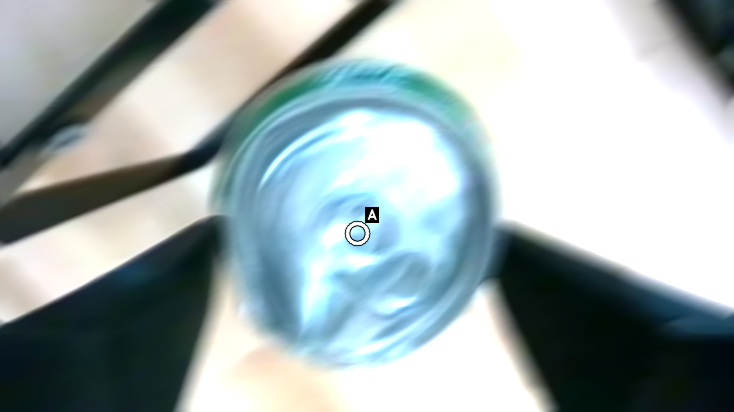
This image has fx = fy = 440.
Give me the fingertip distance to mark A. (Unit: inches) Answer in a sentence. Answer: I estimate 0.7 inches.
